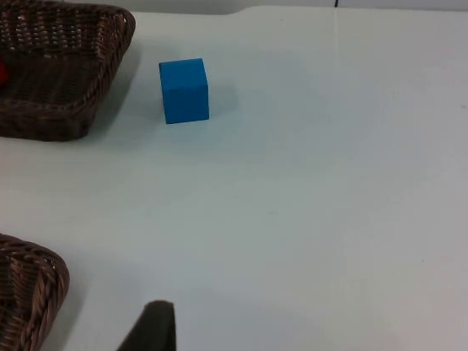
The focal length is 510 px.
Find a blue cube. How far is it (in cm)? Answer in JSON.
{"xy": [184, 82], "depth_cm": 55.1}
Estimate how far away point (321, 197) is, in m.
0.503
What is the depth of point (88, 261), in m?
0.465
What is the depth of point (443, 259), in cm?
45.2
